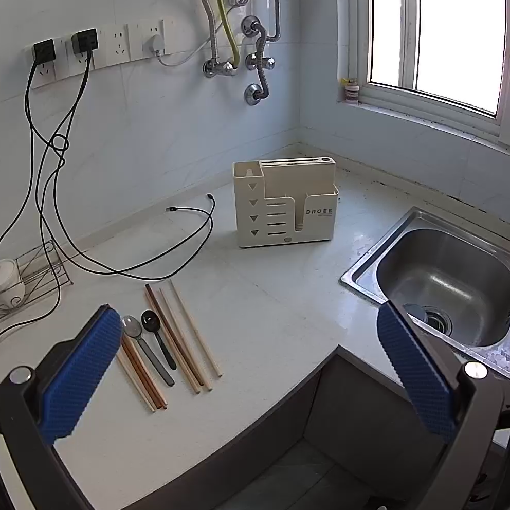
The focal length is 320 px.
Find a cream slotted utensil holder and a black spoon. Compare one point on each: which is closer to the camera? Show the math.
Cream slotted utensil holder: at (285, 199), depth ≈ 62.1 cm
Black spoon: at (151, 322), depth ≈ 50.5 cm
Comparison: 50.5 < 62.1
Answer: black spoon
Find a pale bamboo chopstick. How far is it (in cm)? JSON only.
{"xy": [179, 302], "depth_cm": 55.8}
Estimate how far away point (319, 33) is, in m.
0.85
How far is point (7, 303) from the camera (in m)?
0.50
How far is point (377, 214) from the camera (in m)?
0.77
